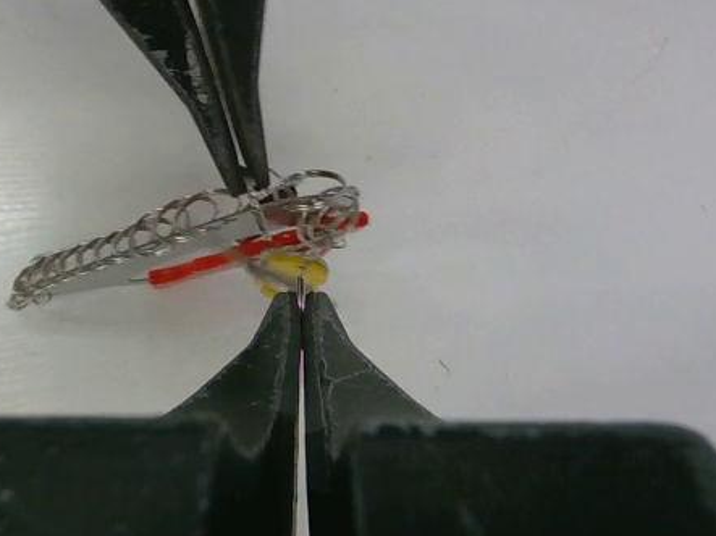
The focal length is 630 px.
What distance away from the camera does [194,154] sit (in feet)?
1.032

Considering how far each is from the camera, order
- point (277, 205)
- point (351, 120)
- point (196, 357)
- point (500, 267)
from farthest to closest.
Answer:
point (500, 267)
point (351, 120)
point (196, 357)
point (277, 205)

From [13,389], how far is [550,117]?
1.149 feet

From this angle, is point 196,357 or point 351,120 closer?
point 196,357

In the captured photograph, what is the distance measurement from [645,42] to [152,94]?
1.195ft

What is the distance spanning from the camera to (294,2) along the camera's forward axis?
35.3 cm

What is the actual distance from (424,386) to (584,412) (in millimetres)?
109

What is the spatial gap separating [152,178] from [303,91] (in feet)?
0.324

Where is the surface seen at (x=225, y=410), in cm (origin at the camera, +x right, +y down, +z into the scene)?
(-1.7, 1.8, 8.0)

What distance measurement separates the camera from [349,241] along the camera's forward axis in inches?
13.51

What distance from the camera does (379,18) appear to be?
0.376 m

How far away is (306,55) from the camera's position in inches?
13.80

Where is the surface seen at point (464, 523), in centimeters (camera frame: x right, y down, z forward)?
(0.5, 1.3, 3.2)

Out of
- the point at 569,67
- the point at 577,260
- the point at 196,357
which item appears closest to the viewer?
the point at 196,357

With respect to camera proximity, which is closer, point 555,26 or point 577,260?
point 577,260

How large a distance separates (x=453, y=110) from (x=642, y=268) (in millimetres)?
167

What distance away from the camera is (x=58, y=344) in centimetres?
27.5

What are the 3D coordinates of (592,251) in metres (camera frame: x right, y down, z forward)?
(0.149, -0.011, 0.414)

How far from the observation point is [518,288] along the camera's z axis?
1.262 ft

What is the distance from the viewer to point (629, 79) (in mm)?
456

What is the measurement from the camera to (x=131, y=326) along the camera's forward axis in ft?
0.950

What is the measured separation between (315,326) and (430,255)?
0.251m

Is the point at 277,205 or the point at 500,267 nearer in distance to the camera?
the point at 277,205
